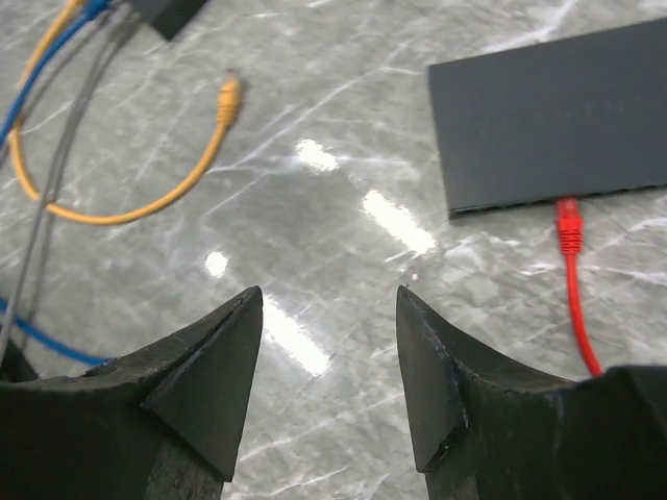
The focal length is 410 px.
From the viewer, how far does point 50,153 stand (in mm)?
357

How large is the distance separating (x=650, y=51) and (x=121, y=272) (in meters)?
0.39

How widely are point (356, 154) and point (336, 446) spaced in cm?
19.9

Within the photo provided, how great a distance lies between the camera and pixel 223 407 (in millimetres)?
103

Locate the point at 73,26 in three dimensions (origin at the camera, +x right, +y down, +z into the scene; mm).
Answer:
(-234, -193, 354)

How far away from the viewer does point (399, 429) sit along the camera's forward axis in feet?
0.85

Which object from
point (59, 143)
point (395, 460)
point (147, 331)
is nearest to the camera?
point (395, 460)

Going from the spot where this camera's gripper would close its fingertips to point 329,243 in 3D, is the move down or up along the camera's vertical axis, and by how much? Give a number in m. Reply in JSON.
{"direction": "up", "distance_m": 0.022}

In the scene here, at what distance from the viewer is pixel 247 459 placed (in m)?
0.28

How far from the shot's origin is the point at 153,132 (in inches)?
13.25

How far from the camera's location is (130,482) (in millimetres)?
65

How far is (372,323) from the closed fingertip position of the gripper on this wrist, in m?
0.13

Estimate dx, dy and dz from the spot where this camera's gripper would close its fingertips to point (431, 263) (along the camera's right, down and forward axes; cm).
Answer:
(6.5, -0.8, 12.3)

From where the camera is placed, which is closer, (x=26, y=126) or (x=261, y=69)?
(x=261, y=69)

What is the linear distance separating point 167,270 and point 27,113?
0.21m

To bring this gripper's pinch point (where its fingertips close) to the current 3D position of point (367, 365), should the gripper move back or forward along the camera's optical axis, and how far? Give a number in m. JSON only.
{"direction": "forward", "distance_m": 0.121}

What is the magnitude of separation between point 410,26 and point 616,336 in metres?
0.25

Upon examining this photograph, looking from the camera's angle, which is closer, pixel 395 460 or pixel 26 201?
pixel 395 460

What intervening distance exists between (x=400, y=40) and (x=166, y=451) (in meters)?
0.31

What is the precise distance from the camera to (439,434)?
8.0 centimetres

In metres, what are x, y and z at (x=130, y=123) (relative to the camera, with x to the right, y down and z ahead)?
(-0.177, -0.105, 0.343)

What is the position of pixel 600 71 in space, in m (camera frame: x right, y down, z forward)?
(0.156, -0.106, 0.244)

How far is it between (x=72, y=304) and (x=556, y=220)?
36.5cm

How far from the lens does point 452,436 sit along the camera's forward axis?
0.07 m

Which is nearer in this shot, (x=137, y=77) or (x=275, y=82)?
(x=275, y=82)

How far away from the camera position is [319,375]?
276 mm

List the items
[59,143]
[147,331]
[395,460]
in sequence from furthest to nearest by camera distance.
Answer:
[59,143] → [147,331] → [395,460]
